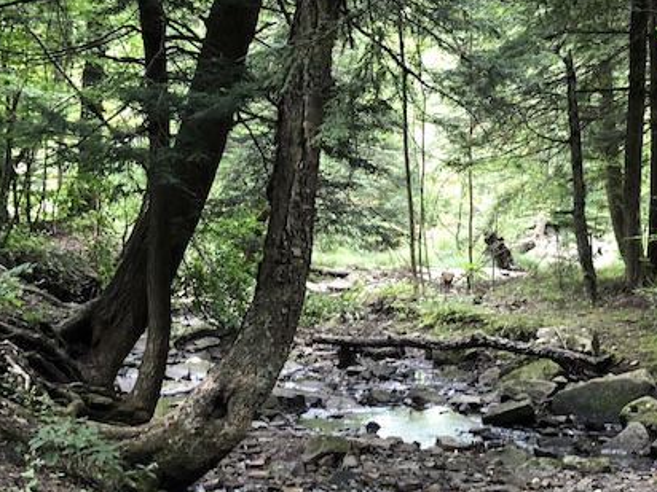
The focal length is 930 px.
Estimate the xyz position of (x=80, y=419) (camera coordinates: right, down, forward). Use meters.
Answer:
(-2.13, 1.52, 8.20)

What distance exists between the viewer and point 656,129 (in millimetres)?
19764

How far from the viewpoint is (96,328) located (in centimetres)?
1029

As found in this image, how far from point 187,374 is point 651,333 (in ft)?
28.1

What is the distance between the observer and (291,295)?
789 centimetres

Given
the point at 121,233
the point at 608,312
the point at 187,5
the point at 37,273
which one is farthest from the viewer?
the point at 608,312

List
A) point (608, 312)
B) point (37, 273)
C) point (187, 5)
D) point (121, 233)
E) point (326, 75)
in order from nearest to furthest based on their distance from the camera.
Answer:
point (326, 75), point (187, 5), point (37, 273), point (121, 233), point (608, 312)

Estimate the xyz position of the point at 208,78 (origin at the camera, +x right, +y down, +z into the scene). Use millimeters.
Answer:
(-1064, -1495, 8626)

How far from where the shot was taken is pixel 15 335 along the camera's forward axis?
30.0ft

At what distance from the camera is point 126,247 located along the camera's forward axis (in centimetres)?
1033

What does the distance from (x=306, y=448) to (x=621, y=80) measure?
1603 centimetres

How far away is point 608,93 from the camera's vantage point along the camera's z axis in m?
19.2

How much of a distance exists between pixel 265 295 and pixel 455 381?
10.1m

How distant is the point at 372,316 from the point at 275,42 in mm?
10781

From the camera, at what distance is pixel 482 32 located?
31.0 feet

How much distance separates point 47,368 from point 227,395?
237 centimetres

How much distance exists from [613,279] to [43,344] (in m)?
16.6

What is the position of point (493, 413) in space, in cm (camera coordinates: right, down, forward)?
(252, 255, 1392)

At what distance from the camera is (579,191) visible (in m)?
19.5

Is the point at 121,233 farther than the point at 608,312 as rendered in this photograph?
No

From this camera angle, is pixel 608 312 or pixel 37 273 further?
pixel 608 312

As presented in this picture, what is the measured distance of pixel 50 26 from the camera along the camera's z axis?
11147 mm

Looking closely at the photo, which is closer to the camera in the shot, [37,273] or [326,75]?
[326,75]
